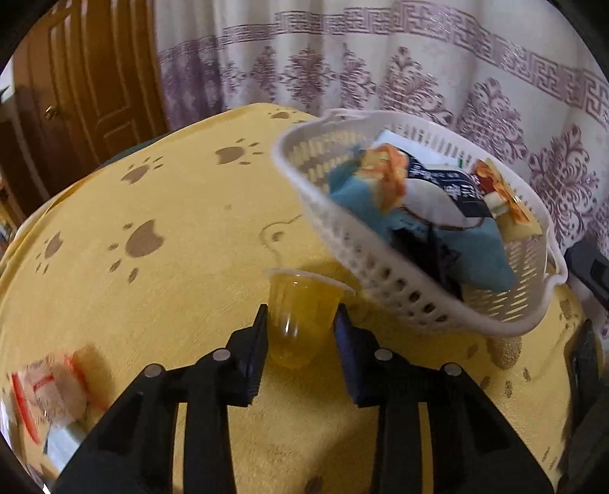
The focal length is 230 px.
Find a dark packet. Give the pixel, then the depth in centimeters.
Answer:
(449,182), 9.1 centimeters

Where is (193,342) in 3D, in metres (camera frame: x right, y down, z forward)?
(-0.062, 0.053, 0.116)

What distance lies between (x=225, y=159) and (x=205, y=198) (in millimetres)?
71

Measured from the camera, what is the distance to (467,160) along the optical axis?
0.15 meters

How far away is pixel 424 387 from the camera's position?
61 millimetres

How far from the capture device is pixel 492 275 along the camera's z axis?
0.07 meters

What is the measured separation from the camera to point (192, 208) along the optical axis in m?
0.19

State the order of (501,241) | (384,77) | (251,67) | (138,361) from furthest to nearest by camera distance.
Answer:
(251,67)
(384,77)
(138,361)
(501,241)

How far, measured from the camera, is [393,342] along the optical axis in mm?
118

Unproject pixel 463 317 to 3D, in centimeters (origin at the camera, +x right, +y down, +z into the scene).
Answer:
(4.6, 1.9, 5.4)

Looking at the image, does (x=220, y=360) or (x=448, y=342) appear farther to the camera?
(x=448, y=342)

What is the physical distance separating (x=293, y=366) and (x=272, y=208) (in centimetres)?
12.4

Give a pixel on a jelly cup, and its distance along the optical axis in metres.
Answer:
(300, 315), 0.106 metres

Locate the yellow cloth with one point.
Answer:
(171, 304)

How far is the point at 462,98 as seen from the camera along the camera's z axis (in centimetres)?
18.1

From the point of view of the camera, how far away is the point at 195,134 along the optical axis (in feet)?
0.97

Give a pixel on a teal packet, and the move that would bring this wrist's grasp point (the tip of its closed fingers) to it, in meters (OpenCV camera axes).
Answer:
(354, 197), offset (0.020, -0.055, -0.045)

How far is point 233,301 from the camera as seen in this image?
13.4 centimetres

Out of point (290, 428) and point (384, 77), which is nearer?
point (290, 428)

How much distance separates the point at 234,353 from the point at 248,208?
13.2 cm

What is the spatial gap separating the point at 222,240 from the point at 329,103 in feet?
1.34
